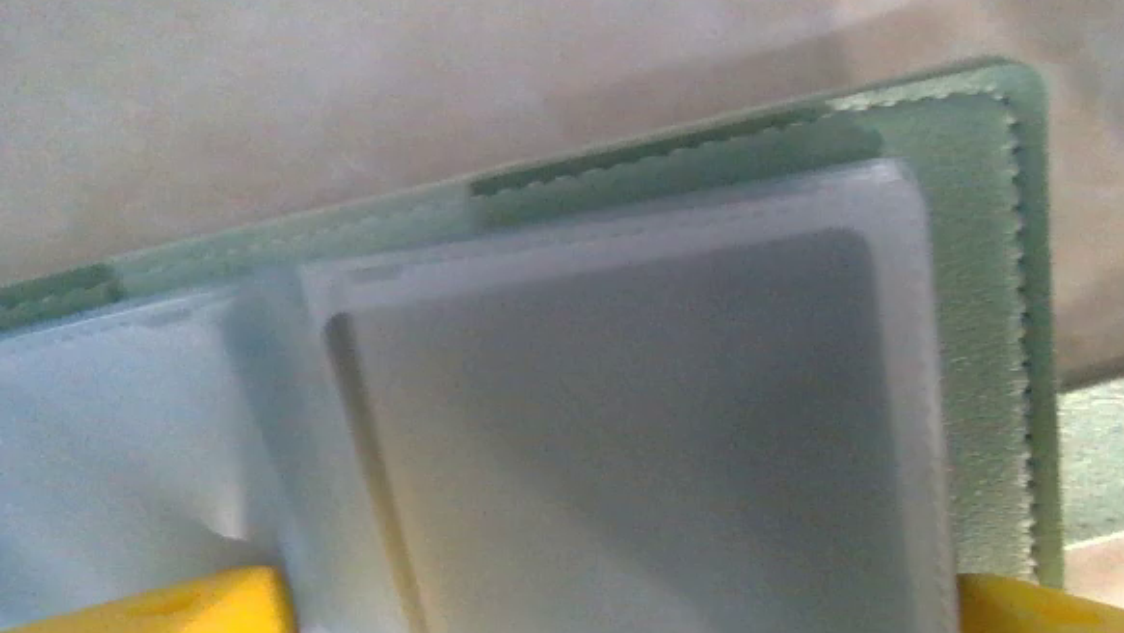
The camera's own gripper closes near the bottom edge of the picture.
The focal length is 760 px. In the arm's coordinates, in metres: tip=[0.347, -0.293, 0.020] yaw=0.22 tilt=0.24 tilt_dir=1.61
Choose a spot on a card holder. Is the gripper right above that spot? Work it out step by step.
Card holder: at (984, 307)
Going straight down, the gripper lands at: (610, 609)
Offset right in the image ≈ 0.043 m
Offset up in the image ≈ 0.038 m
Image right, in the arm's axes = (cos(yaw), sin(yaw)) = (cos(0.22), sin(0.22)) = (0.976, 0.218)
Image up, in the arm's axes = (-sin(yaw), cos(yaw)) = (-0.218, 0.976)
Move = offset right × image right + offset up × image up = 0.043 × (0.976, 0.218) + 0.038 × (-0.218, 0.976) = (0.034, 0.046) m
New position = tip + move = (0.347, -0.293) + (0.034, 0.046) = (0.381, -0.247) m
Length of the move = √(0.034² + 0.046²) = 0.057 m
Lined up (within 0.02 m)? 0.057 ≥ 0.02, so no
